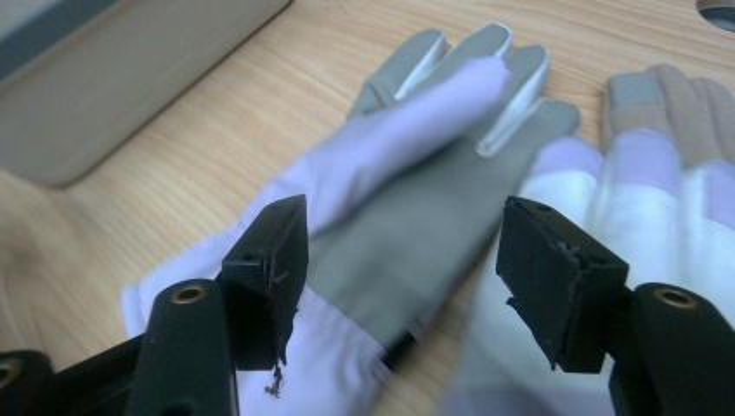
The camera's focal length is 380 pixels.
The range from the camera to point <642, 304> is 62 mm.
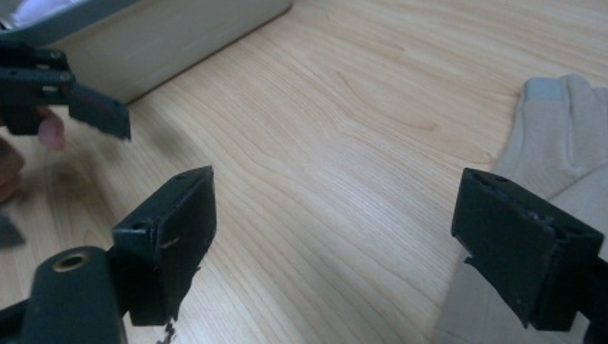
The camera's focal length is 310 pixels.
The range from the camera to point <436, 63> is 256 mm.
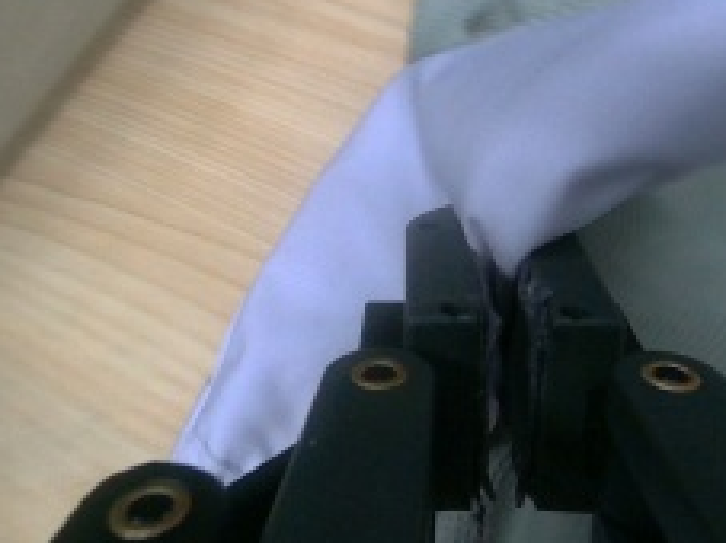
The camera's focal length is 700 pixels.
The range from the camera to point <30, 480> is 185 mm.
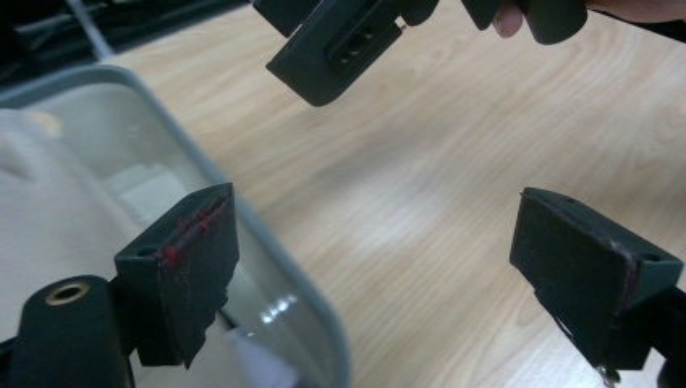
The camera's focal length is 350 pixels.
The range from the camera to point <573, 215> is 78 mm.
